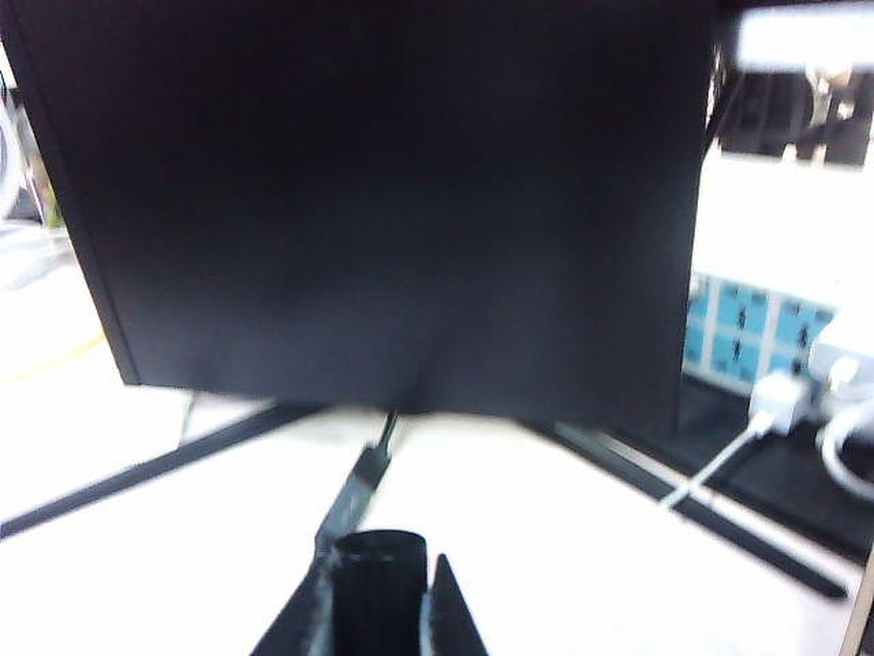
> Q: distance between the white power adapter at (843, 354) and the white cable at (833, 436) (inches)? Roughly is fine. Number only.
2
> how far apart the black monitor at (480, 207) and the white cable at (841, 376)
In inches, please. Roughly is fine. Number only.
9
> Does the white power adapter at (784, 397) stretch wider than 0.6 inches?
Yes.
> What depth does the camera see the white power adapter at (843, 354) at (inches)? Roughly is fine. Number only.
14
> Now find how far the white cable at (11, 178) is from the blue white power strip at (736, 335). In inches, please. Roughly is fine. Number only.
34
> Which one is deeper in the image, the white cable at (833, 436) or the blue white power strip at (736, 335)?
blue white power strip
